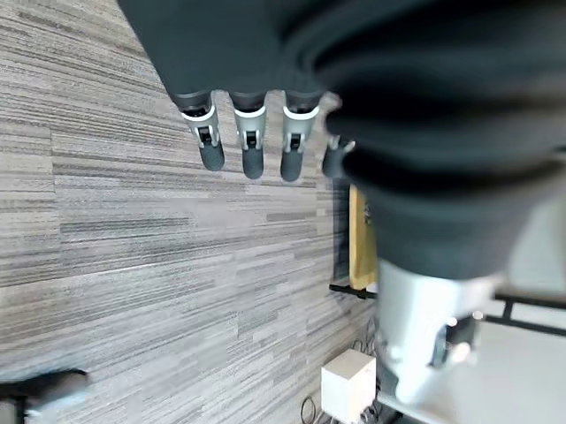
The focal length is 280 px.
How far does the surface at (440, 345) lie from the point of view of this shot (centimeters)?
6.5cm.
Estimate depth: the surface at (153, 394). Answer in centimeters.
69.2cm.
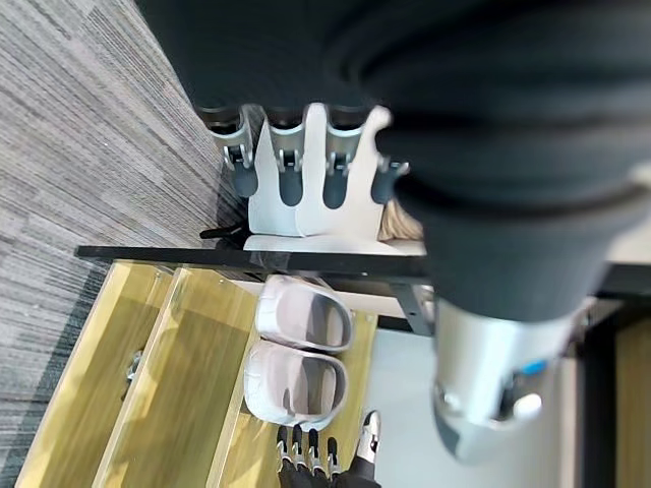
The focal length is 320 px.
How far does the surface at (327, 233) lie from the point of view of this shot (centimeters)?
74.3cm.
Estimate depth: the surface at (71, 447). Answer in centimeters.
51.7cm.
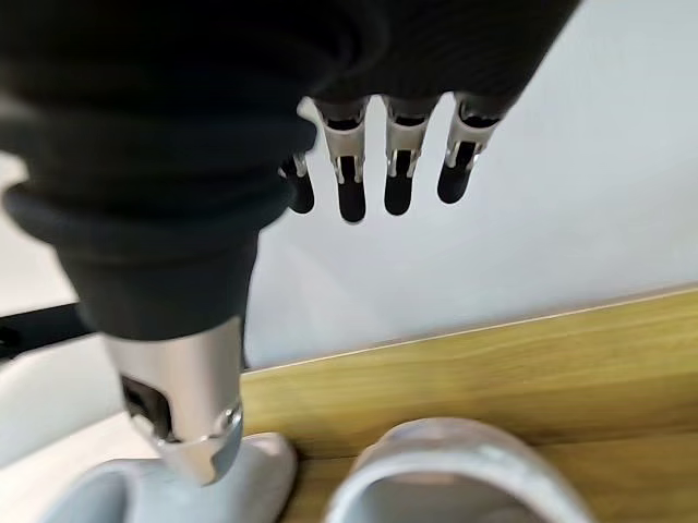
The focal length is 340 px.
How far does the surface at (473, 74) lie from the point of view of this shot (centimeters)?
7.1cm.
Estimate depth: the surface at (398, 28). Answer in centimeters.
5.9cm.
